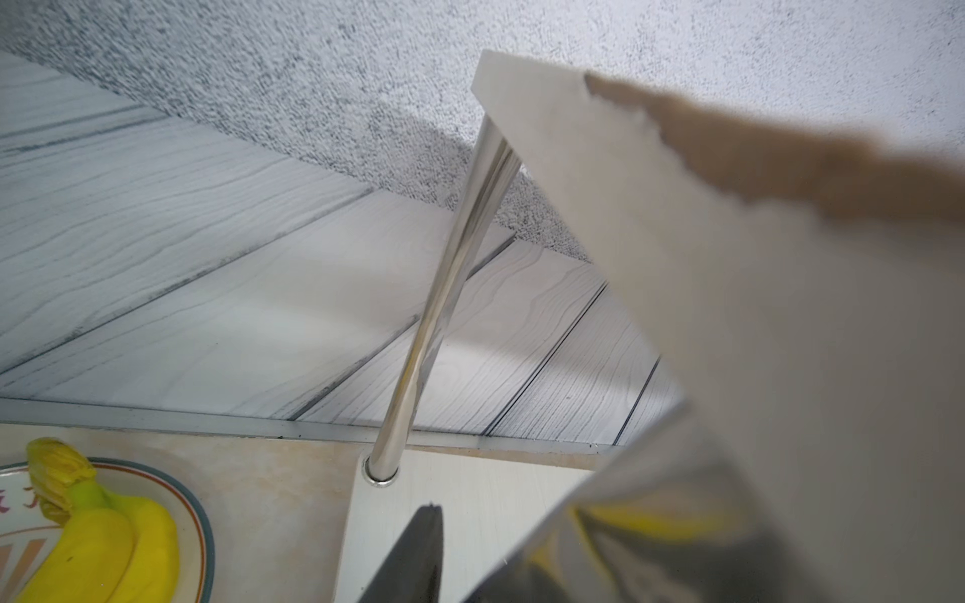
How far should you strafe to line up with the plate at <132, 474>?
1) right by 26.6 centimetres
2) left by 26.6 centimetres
2)

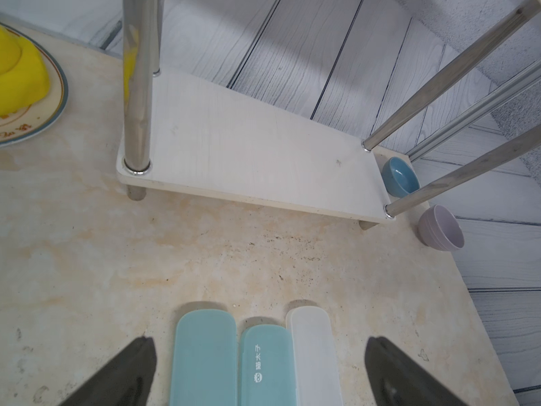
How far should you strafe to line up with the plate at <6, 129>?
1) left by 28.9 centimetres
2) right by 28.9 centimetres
1)

